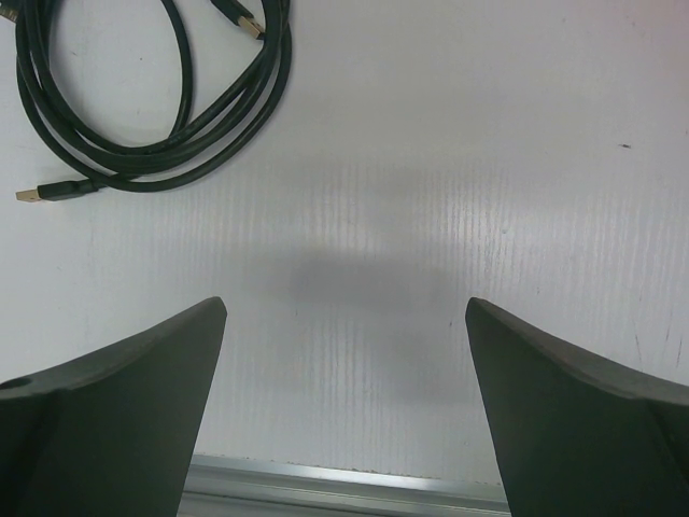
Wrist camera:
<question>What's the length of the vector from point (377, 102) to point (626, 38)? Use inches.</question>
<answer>About 4.8 in, straight-line.</answer>
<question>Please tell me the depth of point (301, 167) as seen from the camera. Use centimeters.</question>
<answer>About 22.0 cm.</answer>
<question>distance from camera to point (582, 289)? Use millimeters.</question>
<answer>About 209 mm from the camera.</answer>
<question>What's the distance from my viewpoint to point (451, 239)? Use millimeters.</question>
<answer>215 mm from the camera.</answer>
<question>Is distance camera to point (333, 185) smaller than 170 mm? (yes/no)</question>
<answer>No.</answer>
